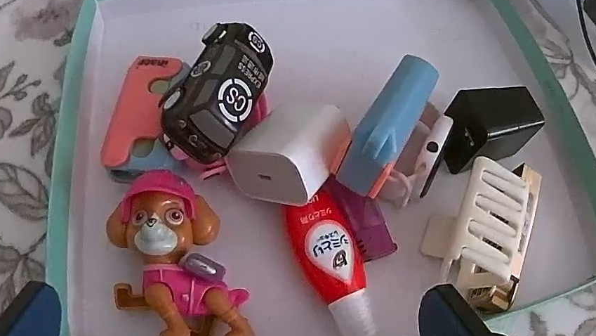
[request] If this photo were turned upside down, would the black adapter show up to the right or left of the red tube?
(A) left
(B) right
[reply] (A)
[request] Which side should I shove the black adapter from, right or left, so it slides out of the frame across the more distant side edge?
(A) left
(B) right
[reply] (B)
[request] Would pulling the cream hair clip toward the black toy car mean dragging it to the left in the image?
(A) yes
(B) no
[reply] (A)
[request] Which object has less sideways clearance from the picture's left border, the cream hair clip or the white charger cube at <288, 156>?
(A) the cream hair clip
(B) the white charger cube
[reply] (B)
